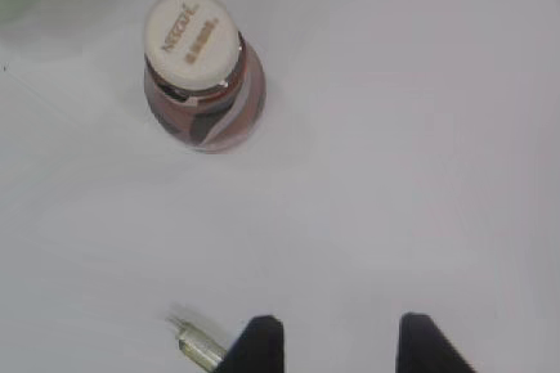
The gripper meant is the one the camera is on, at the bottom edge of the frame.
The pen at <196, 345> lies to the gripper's left.
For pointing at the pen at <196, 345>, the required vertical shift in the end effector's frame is down.
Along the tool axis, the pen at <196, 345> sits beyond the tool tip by 205 mm.
